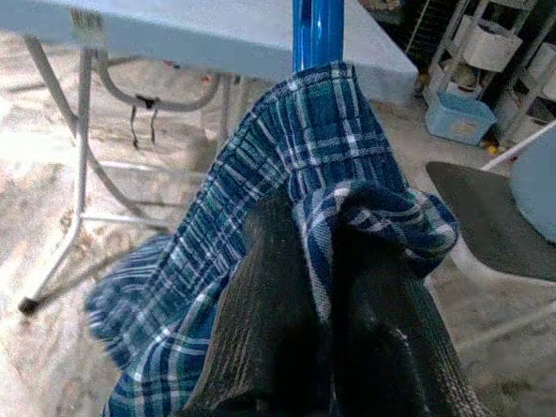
Can you tell how far the surface at [5, 242] is from the camera? Use millimetres. Reply in plain English.
It's roughly 1009 millimetres from the lens.

Depth reading at the surface at [182, 56]? Use millimetres. Reply in plain English.
Maybe 419 millimetres.

How far does the camera sit from the surface at [219, 211]? Use millimetres. Reply in plain English.
Somewhere near 130 millimetres.

Say the depth of the surface at [44, 165]. Use millimetres. Reply in plain English.
Approximately 1248 millimetres.

Work out which of the surface at [548, 133] and the surface at [37, 221] is closer to the camera. Reply in plain English.
It's the surface at [548, 133].

What depth would a depth sensor at the camera report for the surface at [277, 201]? Use millimetres. Reply in plain English.
About 88 millimetres.

